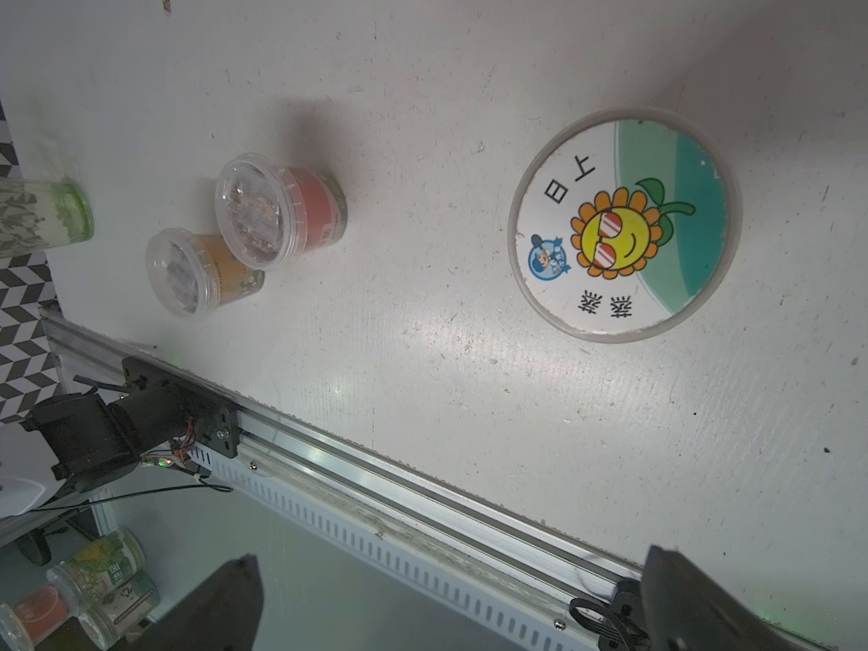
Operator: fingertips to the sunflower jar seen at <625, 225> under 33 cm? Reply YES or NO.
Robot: YES
